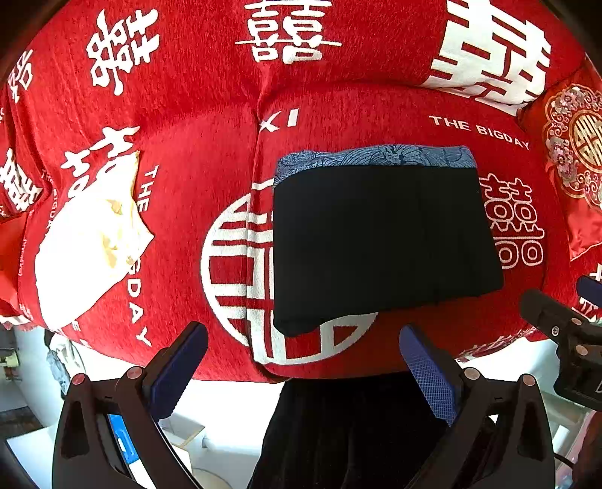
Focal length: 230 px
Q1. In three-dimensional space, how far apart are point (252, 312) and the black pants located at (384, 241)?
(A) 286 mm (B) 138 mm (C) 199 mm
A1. (C) 199 mm

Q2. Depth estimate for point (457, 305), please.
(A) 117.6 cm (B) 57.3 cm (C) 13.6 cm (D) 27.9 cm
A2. (D) 27.9 cm

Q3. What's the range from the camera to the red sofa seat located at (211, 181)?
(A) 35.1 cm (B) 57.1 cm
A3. (A) 35.1 cm

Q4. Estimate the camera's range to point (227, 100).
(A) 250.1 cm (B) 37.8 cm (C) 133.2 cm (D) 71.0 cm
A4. (B) 37.8 cm

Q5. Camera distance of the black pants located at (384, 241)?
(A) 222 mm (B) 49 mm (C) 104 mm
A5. (A) 222 mm

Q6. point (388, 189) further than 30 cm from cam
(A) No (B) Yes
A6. (A) No

